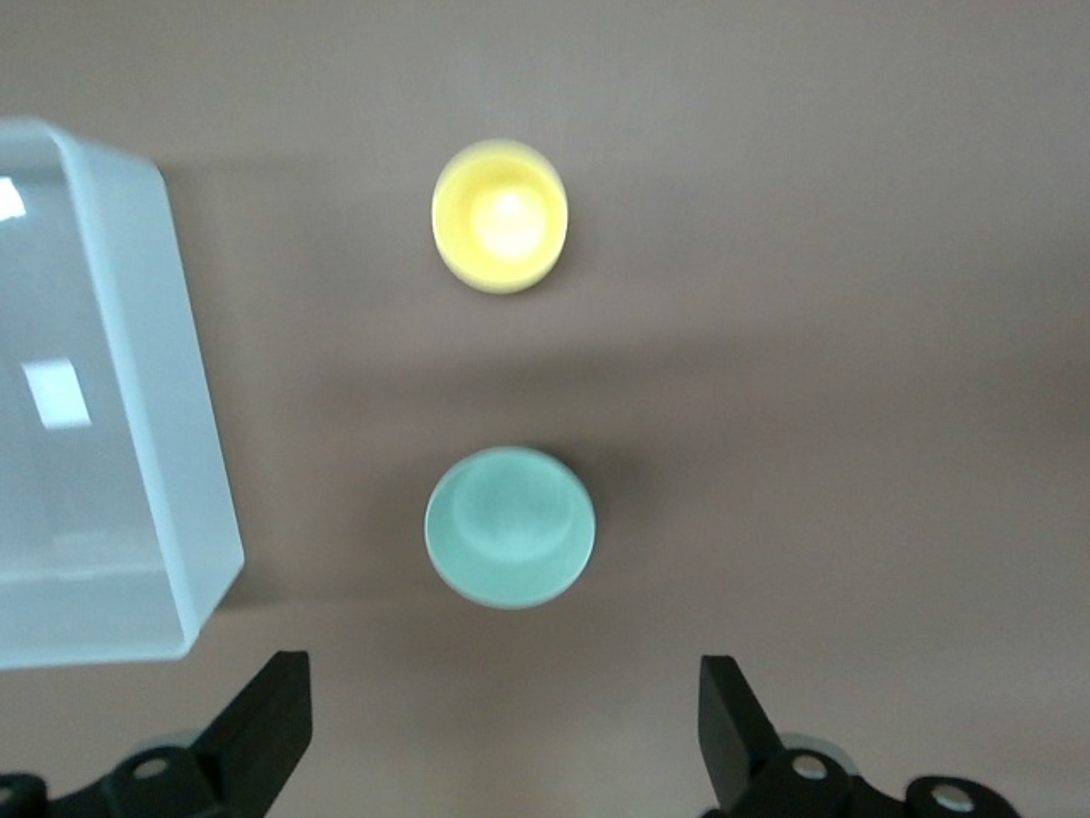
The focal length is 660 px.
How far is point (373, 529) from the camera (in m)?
0.52
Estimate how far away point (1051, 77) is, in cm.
42.7
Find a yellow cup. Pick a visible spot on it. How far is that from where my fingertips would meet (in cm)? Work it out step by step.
Where the fingertips would meet: at (508, 666), depth ≈ 16.4 cm
Yellow cup: at (498, 203), depth ≈ 43.9 cm
Forward = object depth − fingertip depth = 43.9 − 16.4 = 27.5 cm
Right of the fingertips ≈ -2.4 cm
Down from the fingertips ≈ -20.4 cm
Total distance = √(forward² + right² + down²) = √(27.5² + (-2.4)² + (-20.4)²) = 34.3 cm
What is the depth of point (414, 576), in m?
0.53
